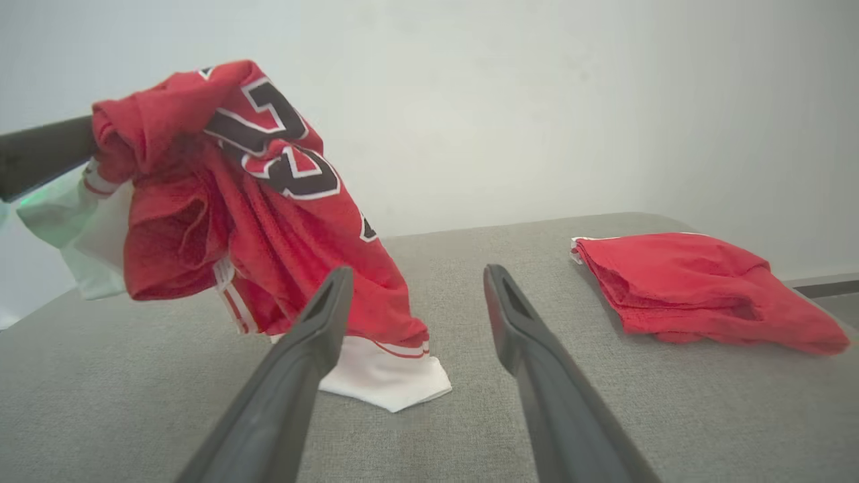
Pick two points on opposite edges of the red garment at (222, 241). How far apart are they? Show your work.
Physical size ≈ 13.6 cm
Endpoints: (127, 285), (343, 186)
Size in pixels = √((343 - 127)² + (285 - 186)²) = 238 px
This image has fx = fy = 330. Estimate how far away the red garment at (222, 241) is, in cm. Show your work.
Depth = focal length · physical size / size in pixels = 330 · 13.6 / 238 = 18.9 cm
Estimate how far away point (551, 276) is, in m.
0.361
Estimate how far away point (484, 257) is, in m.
0.417
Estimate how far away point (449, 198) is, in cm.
67.3
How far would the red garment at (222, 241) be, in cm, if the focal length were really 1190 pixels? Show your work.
Depth = focal length · physical size / size in pixels = 1190 · 13.6 / 238 = 68.0 cm
